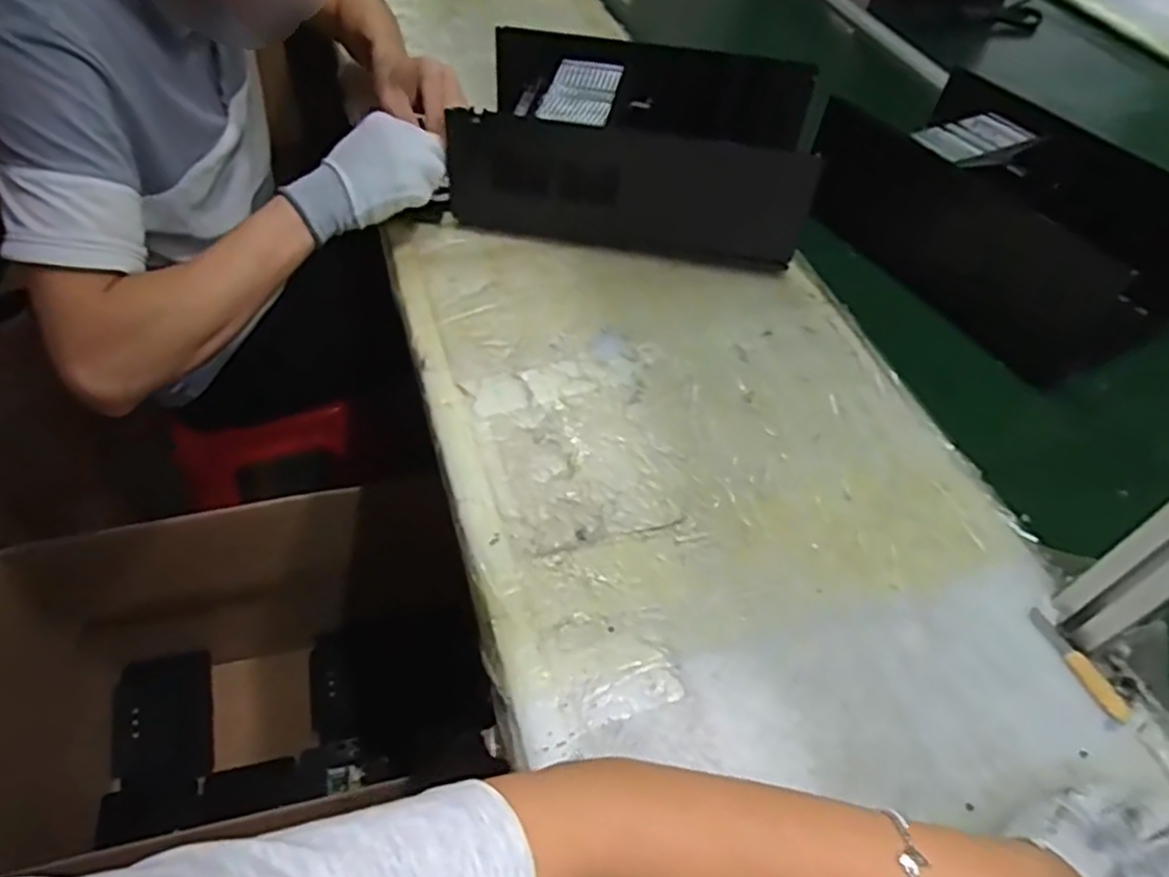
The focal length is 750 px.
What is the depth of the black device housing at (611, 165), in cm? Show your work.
Edge pixels: (446, 120), (821, 173)
True size across the line of sight ≈ 40.3 cm
Apparent size = √((821 − 446)² + (173 − 120)²) = 379 px
Distance from the camera = focal length × true size / apparent size = 750 × 40.3 / 379 = 79.7 cm
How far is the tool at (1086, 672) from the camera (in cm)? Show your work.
Edge pixels: (1030, 609), (1127, 720)
True size across the line of sight ≈ 10.0 cm
Apparent size = √((1127 − 1030)² + (720 − 609)²) = 147 px
Distance from the camera = focal length × true size / apparent size = 750 × 10.0 / 147 = 51.0 cm
